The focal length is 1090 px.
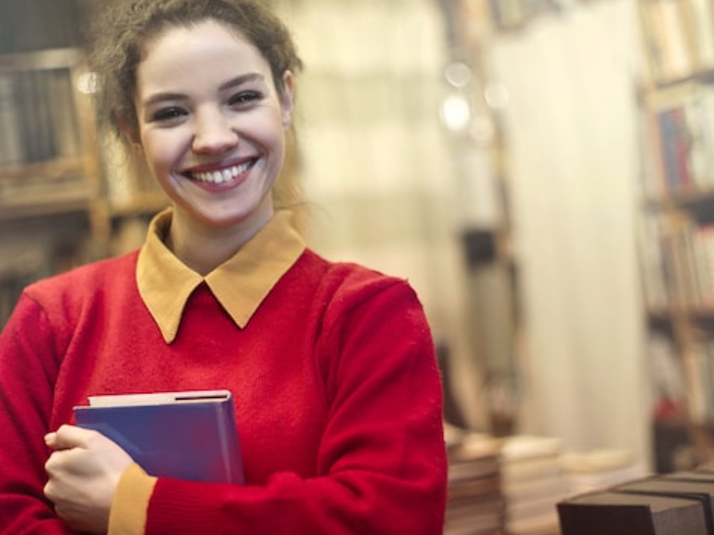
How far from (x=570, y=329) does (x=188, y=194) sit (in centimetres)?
276

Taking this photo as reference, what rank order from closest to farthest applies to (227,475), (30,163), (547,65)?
1. (227,475)
2. (30,163)
3. (547,65)

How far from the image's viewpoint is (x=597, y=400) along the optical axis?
3.71 meters

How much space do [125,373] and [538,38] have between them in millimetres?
2956

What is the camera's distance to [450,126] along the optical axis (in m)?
4.22

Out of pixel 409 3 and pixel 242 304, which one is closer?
pixel 242 304

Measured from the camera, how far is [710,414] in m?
3.28

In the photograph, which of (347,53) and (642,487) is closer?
(642,487)

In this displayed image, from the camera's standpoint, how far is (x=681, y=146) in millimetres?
3301

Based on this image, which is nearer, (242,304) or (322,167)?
(242,304)

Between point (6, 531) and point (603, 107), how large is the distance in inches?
111

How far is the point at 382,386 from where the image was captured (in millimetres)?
1131

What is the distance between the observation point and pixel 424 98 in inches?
163

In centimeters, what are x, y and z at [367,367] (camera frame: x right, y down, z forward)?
(1, 11, 115)

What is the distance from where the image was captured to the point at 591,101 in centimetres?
363

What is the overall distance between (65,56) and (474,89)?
1.77 meters

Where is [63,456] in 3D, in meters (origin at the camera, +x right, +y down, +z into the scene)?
(-0.30, 0.19, 1.11)

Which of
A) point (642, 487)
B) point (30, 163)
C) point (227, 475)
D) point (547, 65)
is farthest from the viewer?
point (547, 65)

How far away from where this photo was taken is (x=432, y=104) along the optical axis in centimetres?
416

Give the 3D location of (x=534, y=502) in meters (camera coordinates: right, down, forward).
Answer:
(0.37, 0.49, 2.29)

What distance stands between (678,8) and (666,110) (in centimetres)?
31

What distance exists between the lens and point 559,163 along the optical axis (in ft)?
12.4

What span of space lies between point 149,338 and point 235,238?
156 millimetres
